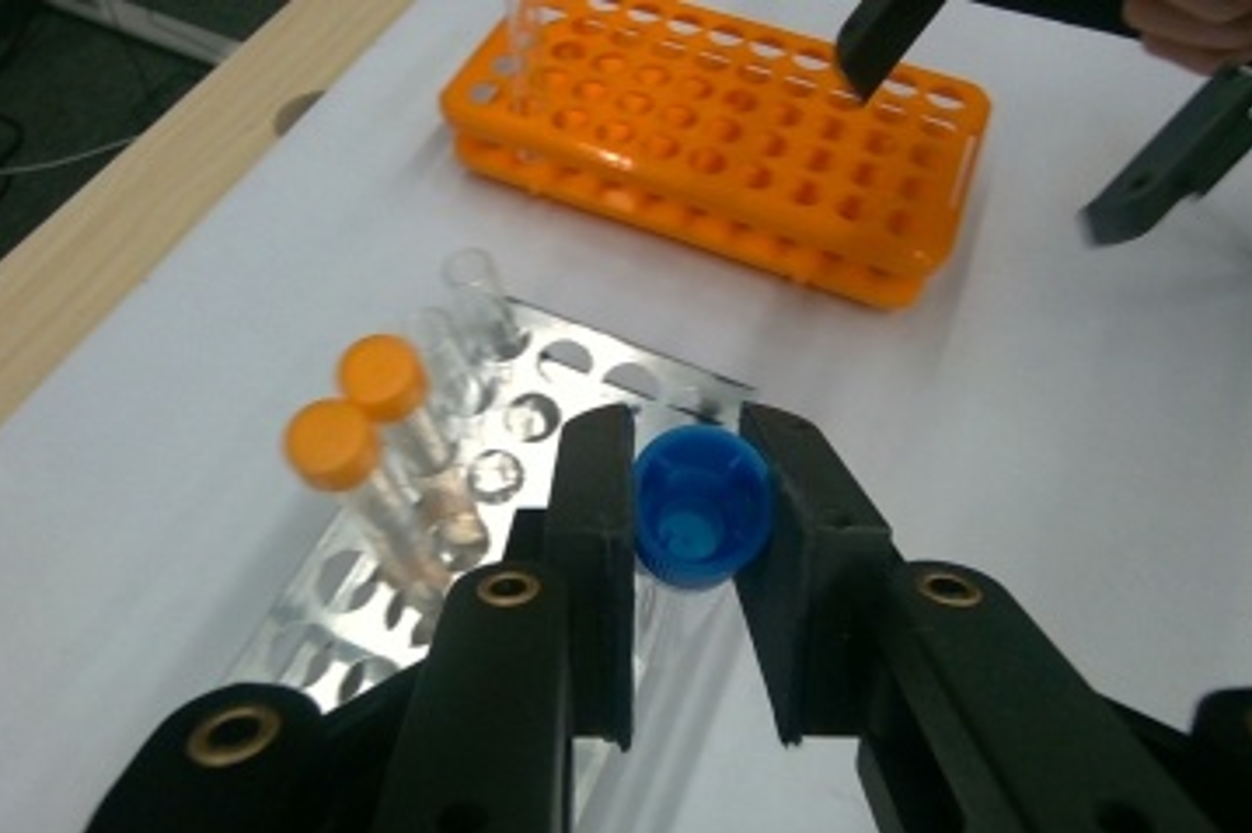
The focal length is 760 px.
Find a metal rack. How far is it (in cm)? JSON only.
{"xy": [353, 618], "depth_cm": 21.2}
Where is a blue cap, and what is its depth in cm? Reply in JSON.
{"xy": [706, 507], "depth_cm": 9.4}
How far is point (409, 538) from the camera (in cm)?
22.3
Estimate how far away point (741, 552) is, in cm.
8.8
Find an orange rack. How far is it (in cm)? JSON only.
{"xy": [730, 134], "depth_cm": 35.4}
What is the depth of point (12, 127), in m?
1.390
